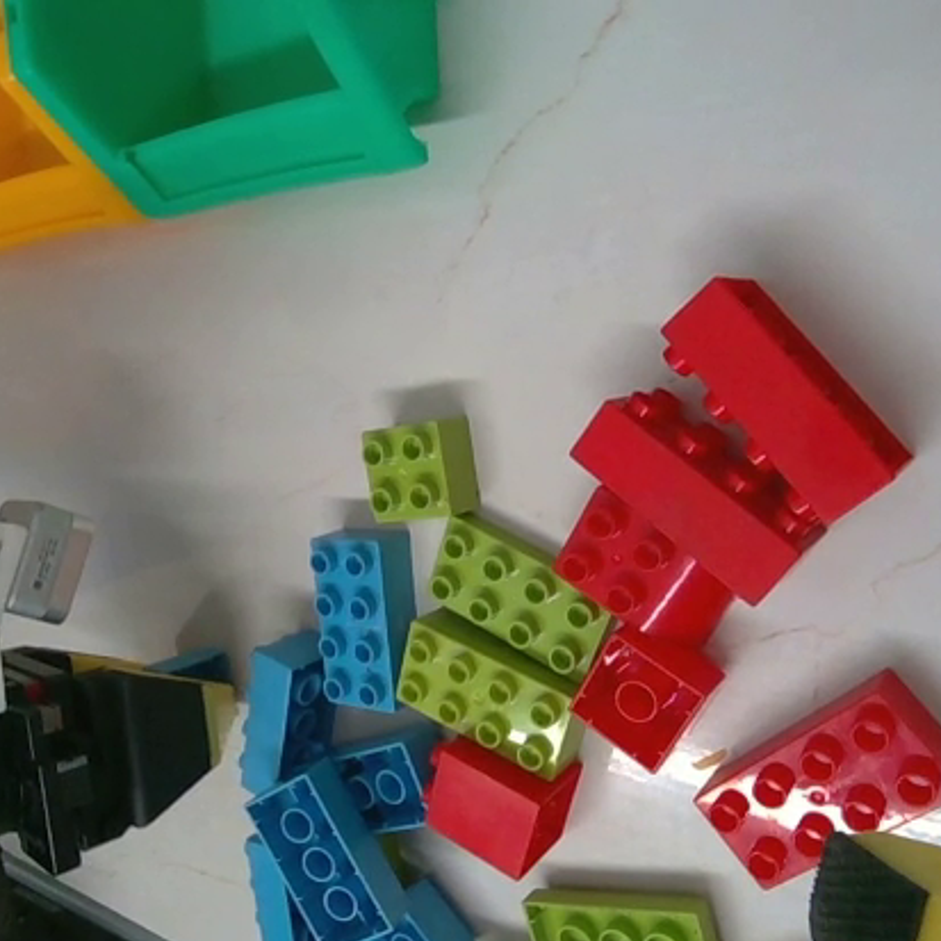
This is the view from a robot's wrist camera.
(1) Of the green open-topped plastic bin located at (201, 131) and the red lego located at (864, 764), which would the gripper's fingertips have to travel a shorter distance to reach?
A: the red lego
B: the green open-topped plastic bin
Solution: A
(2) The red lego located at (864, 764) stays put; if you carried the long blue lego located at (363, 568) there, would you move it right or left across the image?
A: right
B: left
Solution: A
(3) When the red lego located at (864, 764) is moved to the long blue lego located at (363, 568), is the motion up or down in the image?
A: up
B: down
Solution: A
